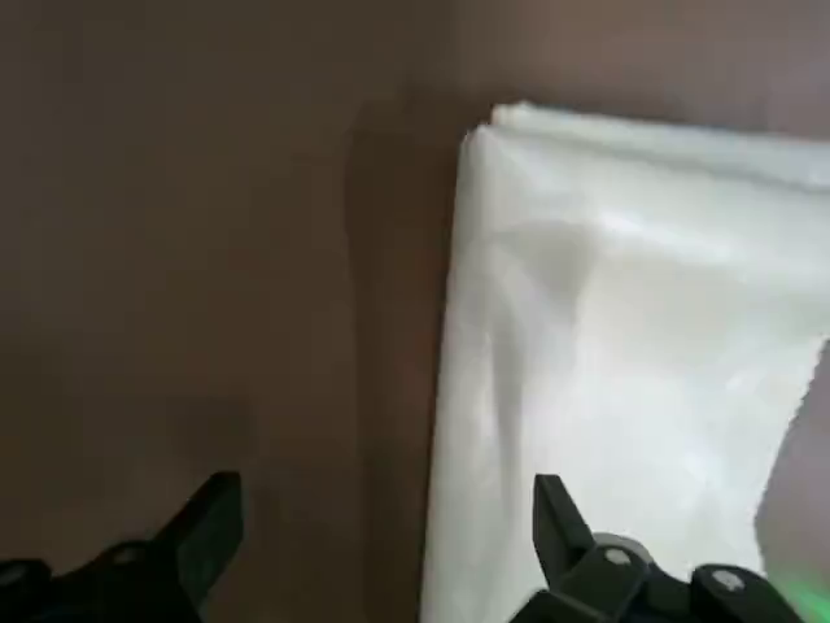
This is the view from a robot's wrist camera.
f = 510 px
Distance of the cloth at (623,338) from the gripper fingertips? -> I estimate 10.3 centimetres.
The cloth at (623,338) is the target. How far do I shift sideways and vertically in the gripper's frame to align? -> Go 8.6 centimetres right and 3.8 centimetres up.
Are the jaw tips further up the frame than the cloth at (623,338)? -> No.
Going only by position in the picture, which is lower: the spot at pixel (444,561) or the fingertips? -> The spot at pixel (444,561) is lower in the picture.
